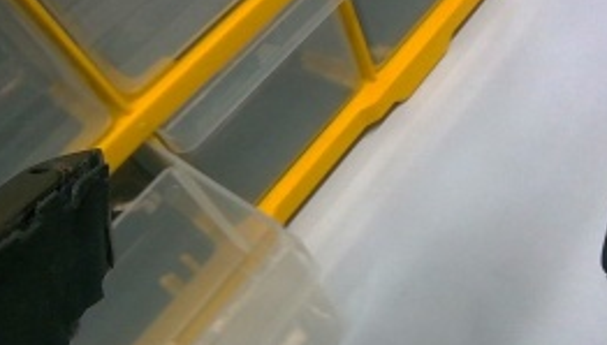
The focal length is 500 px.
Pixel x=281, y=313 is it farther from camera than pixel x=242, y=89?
No.

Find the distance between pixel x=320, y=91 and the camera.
The range from the camera to pixel x=320, y=91 is 27.2 centimetres.

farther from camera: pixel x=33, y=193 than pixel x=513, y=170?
No.

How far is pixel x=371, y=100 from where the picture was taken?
The picture puts pixel x=371, y=100 at a depth of 29.1 centimetres.

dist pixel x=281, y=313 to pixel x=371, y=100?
The actual distance between pixel x=281, y=313 and pixel x=371, y=100 is close to 16.5 centimetres.

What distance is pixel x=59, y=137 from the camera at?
By my estimate, pixel x=59, y=137 is 18.2 centimetres from the camera.

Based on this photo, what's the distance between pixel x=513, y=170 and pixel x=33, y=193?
The segment joining pixel x=513, y=170 and pixel x=33, y=193 has a length of 23.6 centimetres.

